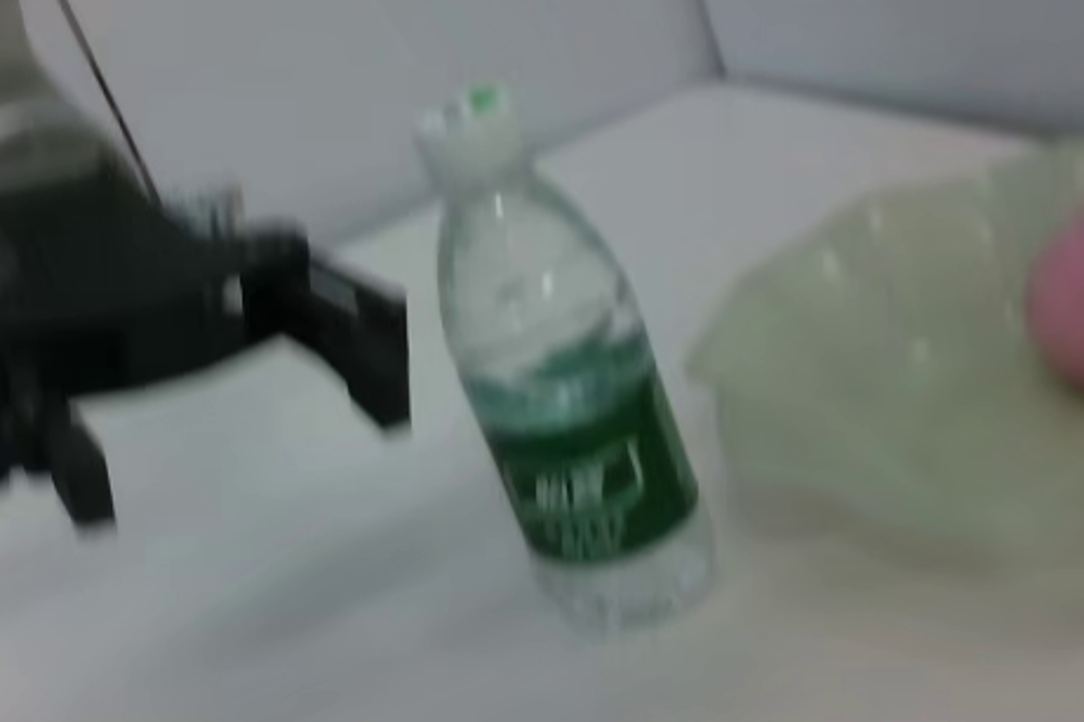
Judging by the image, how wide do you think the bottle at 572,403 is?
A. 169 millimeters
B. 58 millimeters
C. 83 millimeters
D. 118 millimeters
B
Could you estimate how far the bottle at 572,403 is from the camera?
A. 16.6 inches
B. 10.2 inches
A
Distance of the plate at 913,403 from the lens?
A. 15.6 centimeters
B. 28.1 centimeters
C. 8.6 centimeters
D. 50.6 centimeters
D
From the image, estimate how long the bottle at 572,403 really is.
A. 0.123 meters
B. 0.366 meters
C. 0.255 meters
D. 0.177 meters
D
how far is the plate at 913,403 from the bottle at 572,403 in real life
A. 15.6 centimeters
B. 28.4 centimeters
A
